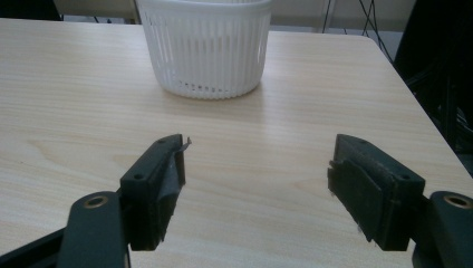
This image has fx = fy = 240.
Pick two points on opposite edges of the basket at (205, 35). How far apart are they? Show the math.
Real size ≈ 11.9 cm
Opposite edges: (148, 49), (264, 49)
Apparent size = 264 - 148 = 116 px
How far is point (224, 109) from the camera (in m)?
0.254
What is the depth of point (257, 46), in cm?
23.4
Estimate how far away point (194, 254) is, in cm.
14.3
